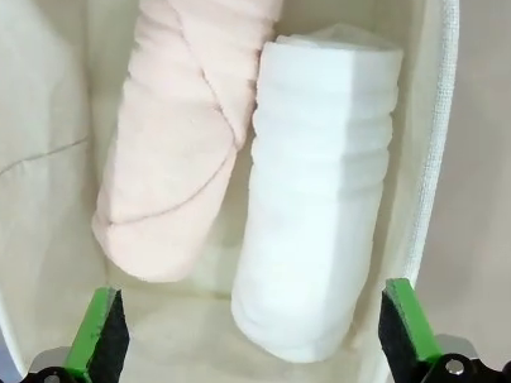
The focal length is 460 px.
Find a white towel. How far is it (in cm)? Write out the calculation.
Pixel: (316, 186)
Opposite edges: (249, 185), (380, 201)
Size in pixels = √((380 - 249)² + (201 - 185)²) = 132 px
Physical size ≈ 7.7 cm
Distance = focal length × physical size / size in pixels = 460 × 7.7 / 132 = 26.8 cm
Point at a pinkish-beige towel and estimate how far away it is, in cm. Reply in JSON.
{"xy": [190, 99], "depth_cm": 24.4}
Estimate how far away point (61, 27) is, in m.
0.258
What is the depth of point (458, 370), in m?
0.090
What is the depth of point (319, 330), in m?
0.277
